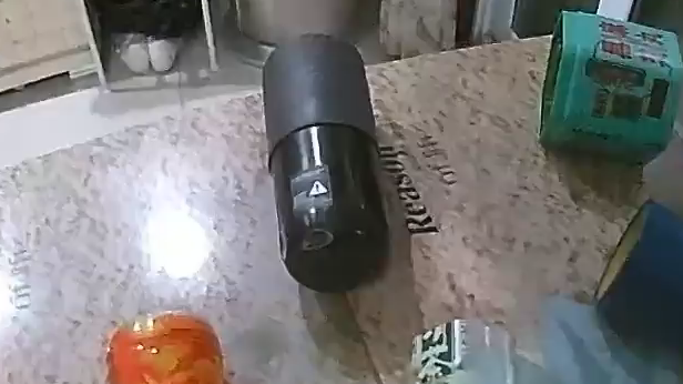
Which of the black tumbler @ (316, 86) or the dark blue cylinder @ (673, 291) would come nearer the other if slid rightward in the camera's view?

the black tumbler

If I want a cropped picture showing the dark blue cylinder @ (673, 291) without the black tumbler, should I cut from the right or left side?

left

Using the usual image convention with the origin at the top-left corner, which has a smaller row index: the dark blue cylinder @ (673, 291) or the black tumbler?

the black tumbler

